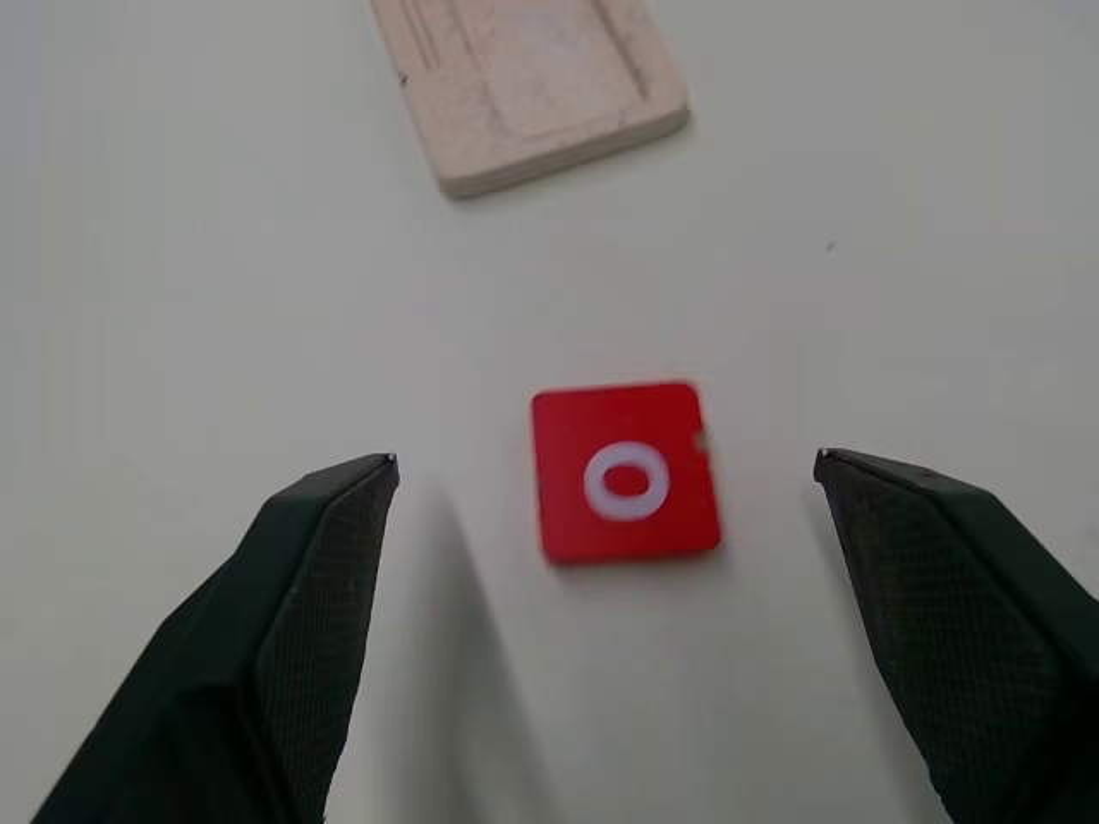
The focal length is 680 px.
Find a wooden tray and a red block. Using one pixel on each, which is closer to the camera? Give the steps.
Wooden tray: pixel (524, 90), depth ≈ 16.1 cm
Red block: pixel (620, 450), depth ≈ 12.2 cm
Compare the depths: 12.2 < 16.1
Closer: red block
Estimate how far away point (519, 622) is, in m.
0.118
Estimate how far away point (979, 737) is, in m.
0.064
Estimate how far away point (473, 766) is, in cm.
11.0
